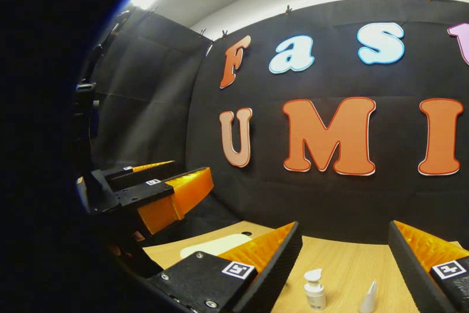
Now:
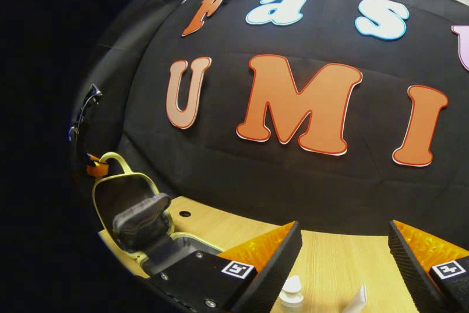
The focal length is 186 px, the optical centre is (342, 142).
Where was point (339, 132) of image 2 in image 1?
[365, 155]
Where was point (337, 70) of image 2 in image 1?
[353, 103]
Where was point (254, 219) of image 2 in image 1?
[307, 236]
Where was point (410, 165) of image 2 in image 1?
[438, 174]
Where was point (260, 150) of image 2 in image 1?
[305, 178]
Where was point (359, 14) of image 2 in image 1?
[360, 45]
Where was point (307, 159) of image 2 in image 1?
[343, 181]
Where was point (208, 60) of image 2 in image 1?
[249, 110]
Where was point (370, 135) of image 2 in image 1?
[394, 153]
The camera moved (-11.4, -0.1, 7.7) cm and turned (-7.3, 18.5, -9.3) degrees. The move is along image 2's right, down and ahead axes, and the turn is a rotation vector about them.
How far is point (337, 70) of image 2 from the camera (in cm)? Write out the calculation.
In image 1: (353, 103)
Lens distortion: too large to triangulate
Depth ≈ 51.9 cm
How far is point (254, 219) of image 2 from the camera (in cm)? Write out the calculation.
In image 1: (307, 236)
Lens distortion: too large to triangulate
Depth ≈ 61.0 cm
